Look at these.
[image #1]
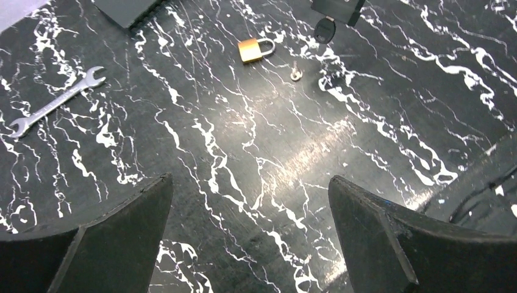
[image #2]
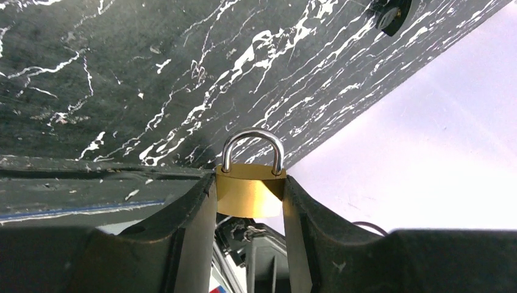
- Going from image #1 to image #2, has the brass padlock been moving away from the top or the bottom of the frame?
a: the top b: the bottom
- a
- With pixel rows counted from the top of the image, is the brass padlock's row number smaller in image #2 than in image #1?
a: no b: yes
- a
